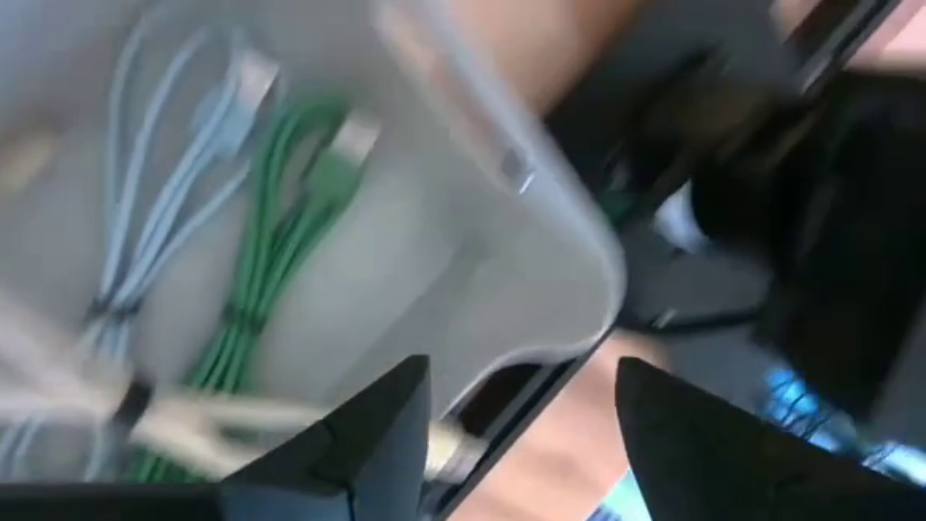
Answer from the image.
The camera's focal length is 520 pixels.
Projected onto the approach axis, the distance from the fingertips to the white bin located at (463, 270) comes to 10 centimetres.
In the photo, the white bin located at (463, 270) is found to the left of the gripper.
